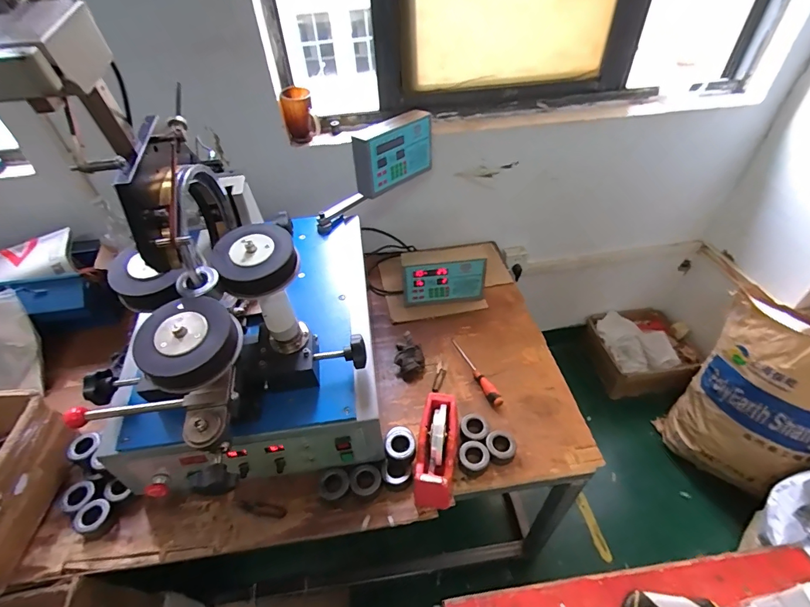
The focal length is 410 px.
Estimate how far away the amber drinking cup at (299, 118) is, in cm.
106.8
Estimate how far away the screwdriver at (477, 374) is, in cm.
99.6
